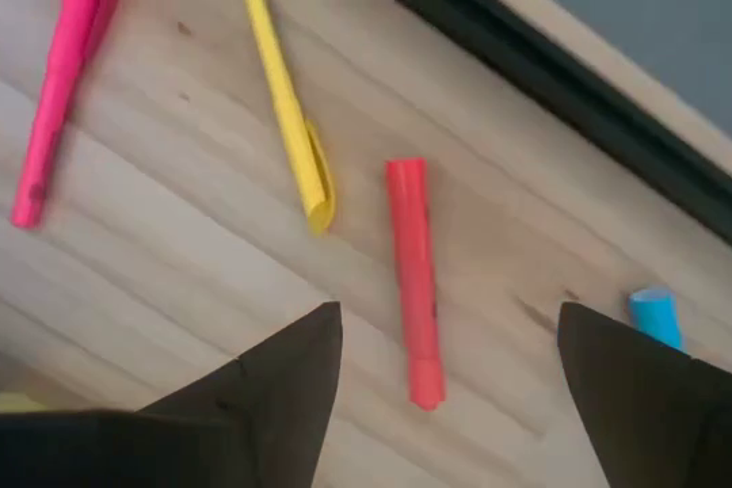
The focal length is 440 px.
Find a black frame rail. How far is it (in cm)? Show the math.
Position in the image: (633, 136)
Endpoints: (621, 164), (654, 118)
Apparent size = √((654 − 621)² + (164 − 118)²) = 57 px
Real size ≈ 2.5 cm
Depth = focal length × real size / apparent size = 440 × 2.5 / 57 = 19.3 cm
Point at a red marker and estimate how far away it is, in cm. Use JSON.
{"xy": [414, 319], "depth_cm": 20.7}
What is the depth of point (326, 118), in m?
0.204
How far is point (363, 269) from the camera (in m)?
0.215
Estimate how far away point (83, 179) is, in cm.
20.7
